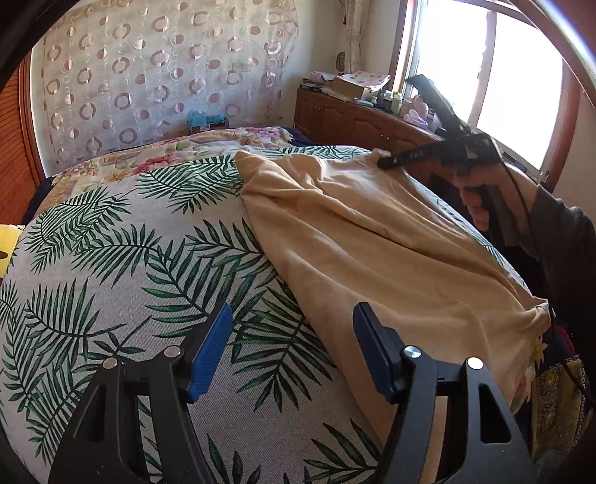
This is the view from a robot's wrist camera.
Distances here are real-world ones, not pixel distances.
[request] Report the point-to-point distance between the spot at pixel (414,279) and the spot at pixel (406,317). No need to be exact. Tell me briefly.
[reply] About 4 cm apart.
[request] How far is the beige garment seen at (371,238) from where the picture was taken? No need to be exact. Tell me briefly.
[reply] 19 cm, roughly.
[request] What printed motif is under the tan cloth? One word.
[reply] Leaves
[request] Please determine how far apart the spot at pixel (150,140) and the beige garment seen at (371,238) are. No need to be exact. Tell me briefly.
[reply] About 189 cm apart.
[request] Camera-to-spot at pixel (414,279) range? No need to be exact. Tell me briefly.
[reply] Somewhere near 16 cm.
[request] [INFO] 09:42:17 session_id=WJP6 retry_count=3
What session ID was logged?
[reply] WJP6
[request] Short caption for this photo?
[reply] Handheld gripper over rumpled cloth
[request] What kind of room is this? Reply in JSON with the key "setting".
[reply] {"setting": "bedroom"}
